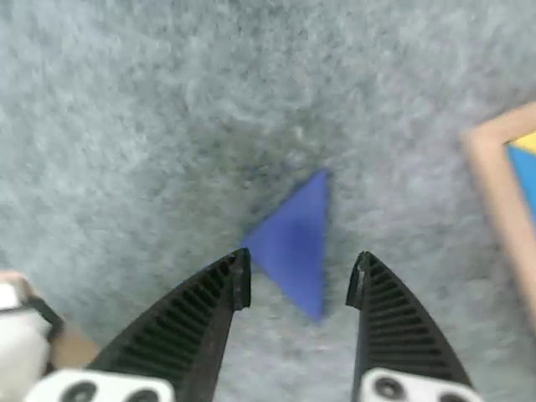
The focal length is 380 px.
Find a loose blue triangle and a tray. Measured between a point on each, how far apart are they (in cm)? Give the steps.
Loose blue triangle: at (295, 239), depth ~ 17.0 cm
Tray: at (494, 179), depth ~ 16.4 cm
Offset across the image ~ 8.9 cm
Depth offset = 17.0 - 16.4 = 0.6 cm
Total distance = sqrt(offset across the image**2 + depth offset**2) = sqrt(8.9**2 + 0.6**2) = 8.9 cm
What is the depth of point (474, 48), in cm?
17.0
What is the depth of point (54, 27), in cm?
17.6
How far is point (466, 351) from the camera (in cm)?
17.1
